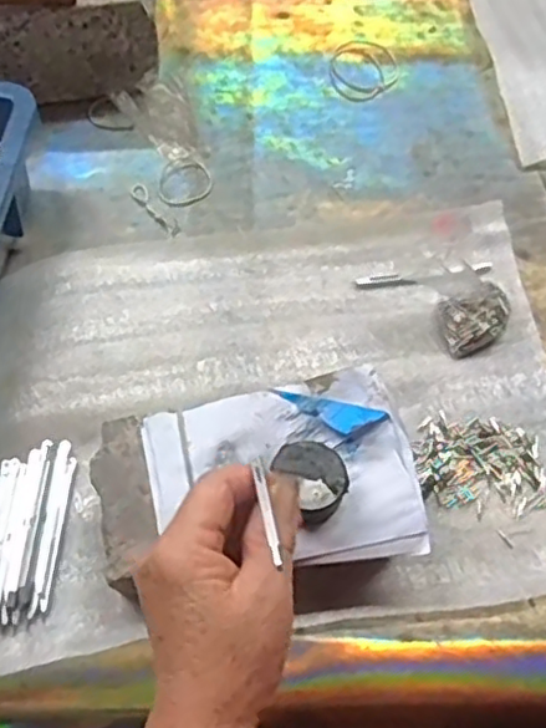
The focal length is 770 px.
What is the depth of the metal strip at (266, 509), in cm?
30.8
